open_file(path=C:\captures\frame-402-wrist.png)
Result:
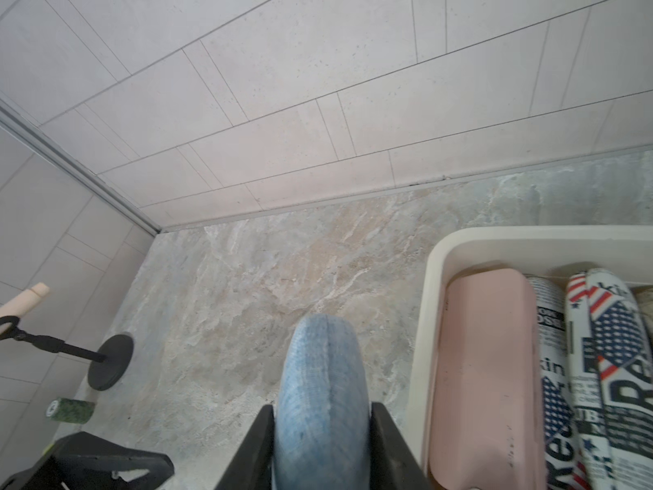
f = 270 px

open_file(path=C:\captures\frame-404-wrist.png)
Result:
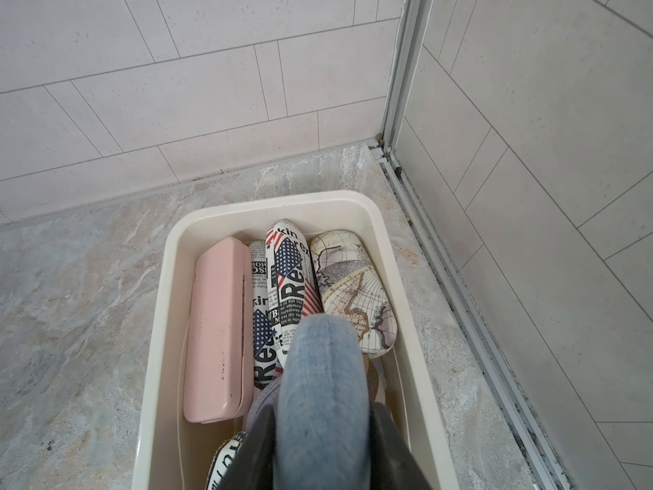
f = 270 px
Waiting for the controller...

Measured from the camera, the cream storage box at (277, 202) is 12.5 in away.
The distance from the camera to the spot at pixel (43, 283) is 18.2 in.
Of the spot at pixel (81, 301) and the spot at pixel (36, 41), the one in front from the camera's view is the spot at pixel (36, 41).
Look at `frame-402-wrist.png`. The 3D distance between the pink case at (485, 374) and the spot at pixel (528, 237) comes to 4.6 in.
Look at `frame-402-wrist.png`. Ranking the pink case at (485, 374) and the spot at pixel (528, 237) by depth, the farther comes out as the spot at pixel (528, 237).
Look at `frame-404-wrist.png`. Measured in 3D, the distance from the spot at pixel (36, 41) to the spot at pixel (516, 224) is 25.8 in.
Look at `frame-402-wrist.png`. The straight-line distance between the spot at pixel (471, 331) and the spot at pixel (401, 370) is 7.1 in.
